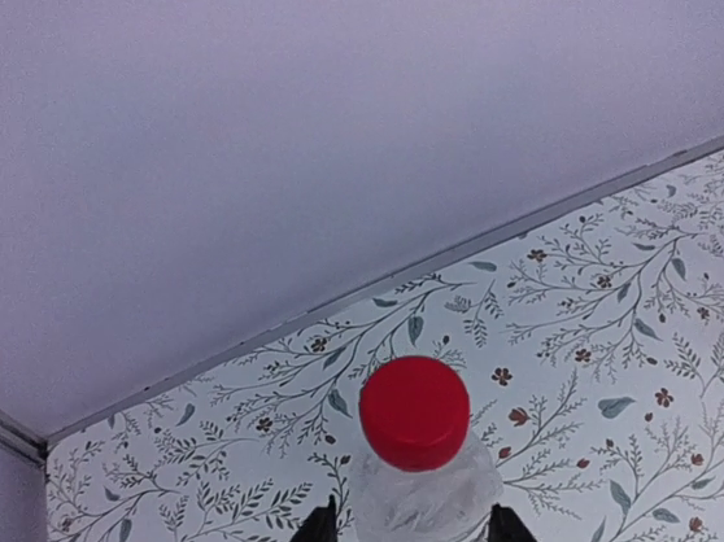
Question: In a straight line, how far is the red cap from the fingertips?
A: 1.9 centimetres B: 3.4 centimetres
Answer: B

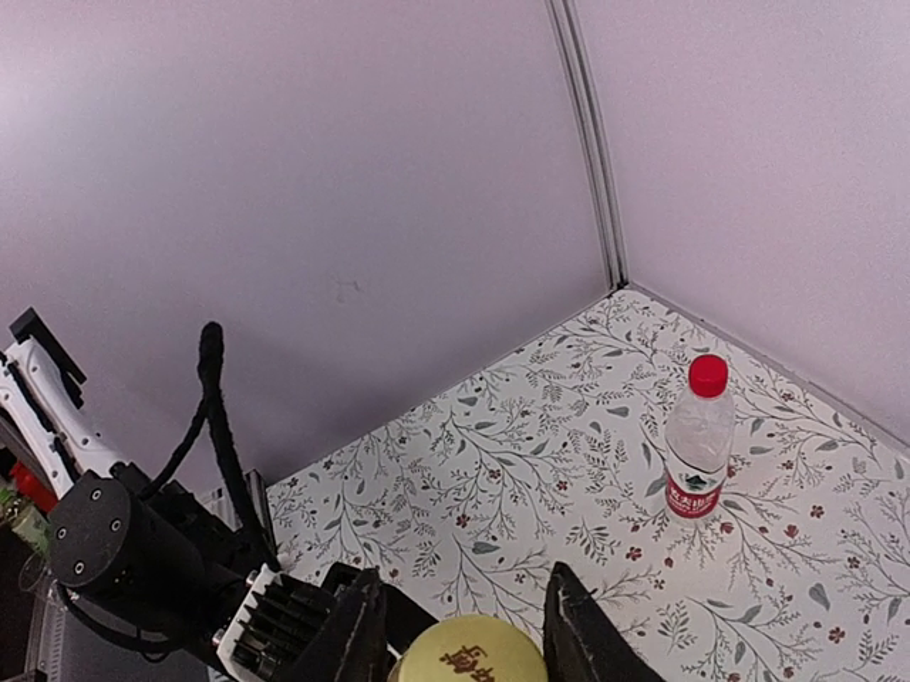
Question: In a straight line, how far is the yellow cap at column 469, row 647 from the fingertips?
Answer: 1.7 centimetres

